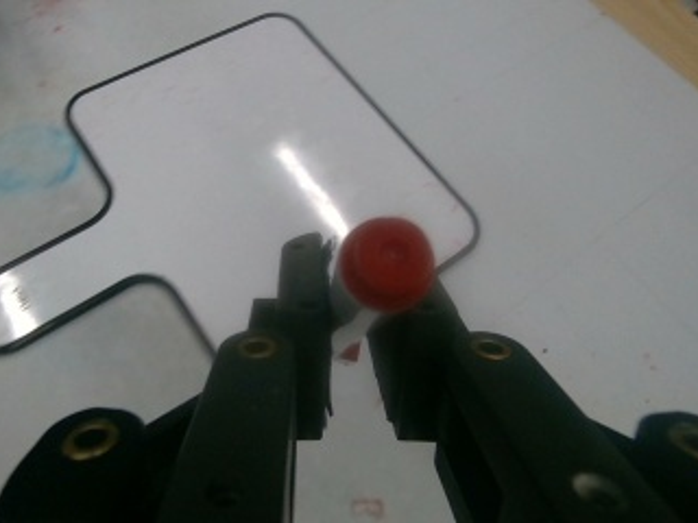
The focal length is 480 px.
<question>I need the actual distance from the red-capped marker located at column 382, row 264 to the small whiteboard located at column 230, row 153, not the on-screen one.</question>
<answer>Roughly 21.2 centimeters.</answer>
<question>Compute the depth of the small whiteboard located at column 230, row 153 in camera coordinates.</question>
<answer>Close to 26.2 centimeters.</answer>
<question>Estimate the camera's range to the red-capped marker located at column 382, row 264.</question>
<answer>Depth: 7.2 centimeters.</answer>
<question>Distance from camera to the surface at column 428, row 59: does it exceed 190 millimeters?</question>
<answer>Yes.</answer>
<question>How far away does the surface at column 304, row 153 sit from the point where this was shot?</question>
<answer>Depth: 27.0 centimeters.</answer>
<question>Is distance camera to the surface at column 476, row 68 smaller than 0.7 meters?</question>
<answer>Yes.</answer>
